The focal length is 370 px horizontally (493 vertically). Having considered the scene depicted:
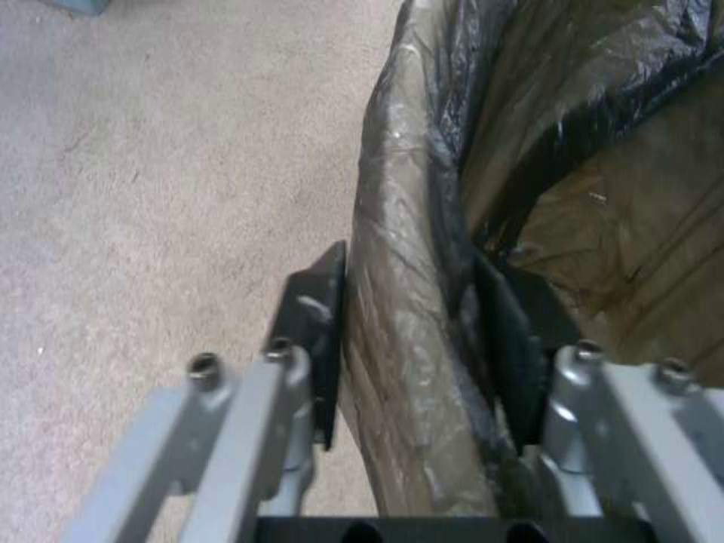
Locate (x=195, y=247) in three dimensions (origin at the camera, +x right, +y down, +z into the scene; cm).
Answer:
(-15.7, -2.1, 34.7)

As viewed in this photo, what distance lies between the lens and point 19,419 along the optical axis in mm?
295

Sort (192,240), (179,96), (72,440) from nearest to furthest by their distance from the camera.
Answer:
(72,440) < (192,240) < (179,96)

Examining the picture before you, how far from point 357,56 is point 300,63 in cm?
6.7

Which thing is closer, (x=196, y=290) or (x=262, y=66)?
(x=196, y=290)

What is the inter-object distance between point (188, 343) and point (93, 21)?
13.24 inches

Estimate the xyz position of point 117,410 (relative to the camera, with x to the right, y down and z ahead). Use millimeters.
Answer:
(-201, 82, 299)

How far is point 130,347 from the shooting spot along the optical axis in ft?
1.035

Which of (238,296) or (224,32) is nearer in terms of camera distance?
(238,296)

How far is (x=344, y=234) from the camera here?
0.356 metres

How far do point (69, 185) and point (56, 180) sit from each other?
1.5cm

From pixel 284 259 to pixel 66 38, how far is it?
340 millimetres

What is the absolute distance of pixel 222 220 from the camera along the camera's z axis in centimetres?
35.8

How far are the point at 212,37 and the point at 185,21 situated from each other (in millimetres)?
39

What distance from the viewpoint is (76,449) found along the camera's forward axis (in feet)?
0.948

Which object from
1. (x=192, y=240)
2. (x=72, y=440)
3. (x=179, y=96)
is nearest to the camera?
(x=72, y=440)

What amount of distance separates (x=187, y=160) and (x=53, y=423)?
21.0 centimetres

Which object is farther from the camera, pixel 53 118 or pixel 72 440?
pixel 53 118

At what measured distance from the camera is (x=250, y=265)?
1.124ft

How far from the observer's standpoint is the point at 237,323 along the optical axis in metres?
0.325

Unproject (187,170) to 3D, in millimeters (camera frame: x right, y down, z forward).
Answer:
(-179, -82, 375)

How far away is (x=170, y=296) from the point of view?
33.1 cm

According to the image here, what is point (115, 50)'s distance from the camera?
0.417m
